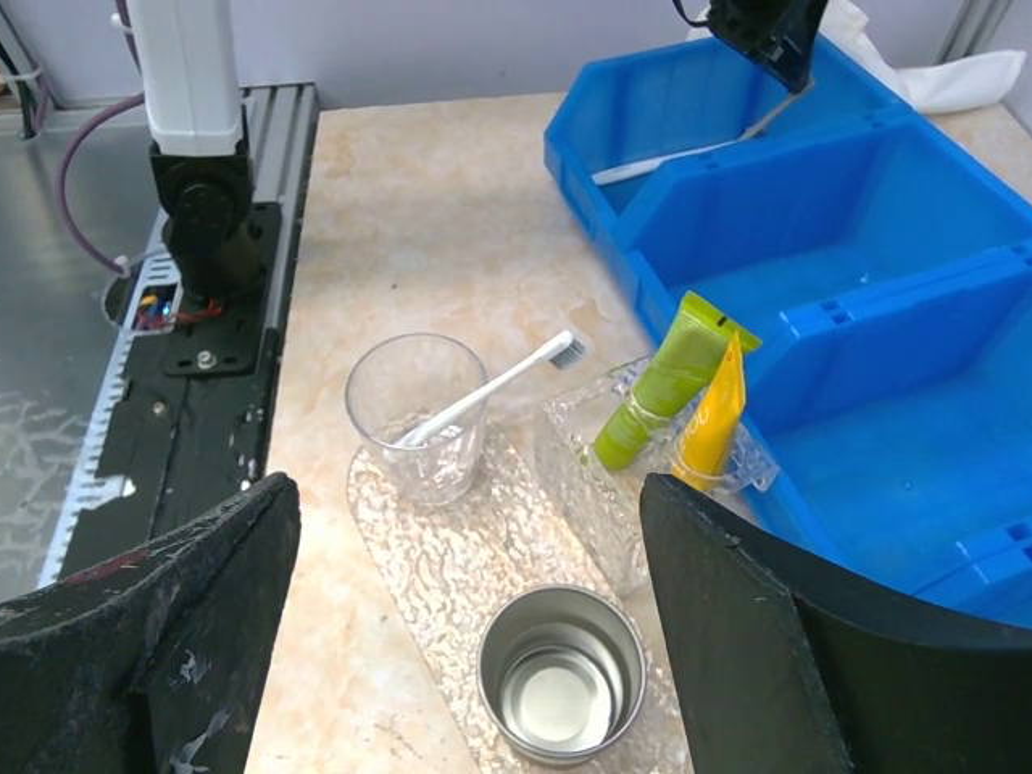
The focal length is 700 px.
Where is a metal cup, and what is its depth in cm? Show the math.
Position in the image: (560, 653)
Opposite edges: (496, 723), (628, 621)
Size in the image = sqrt((628 - 496)**2 + (723 - 621)**2) = 167 px
True size ~ 8.2 cm
Distance from the camera = focal length * true size / size in the image = 700 * 8.2 / 167 = 34.4 cm
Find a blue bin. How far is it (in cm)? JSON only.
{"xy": [963, 395], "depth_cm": 49.0}
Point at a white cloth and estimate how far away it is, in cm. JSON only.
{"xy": [963, 84], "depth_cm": 68.0}
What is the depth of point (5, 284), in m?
0.598
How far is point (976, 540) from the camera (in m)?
0.315
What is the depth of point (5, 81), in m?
0.721
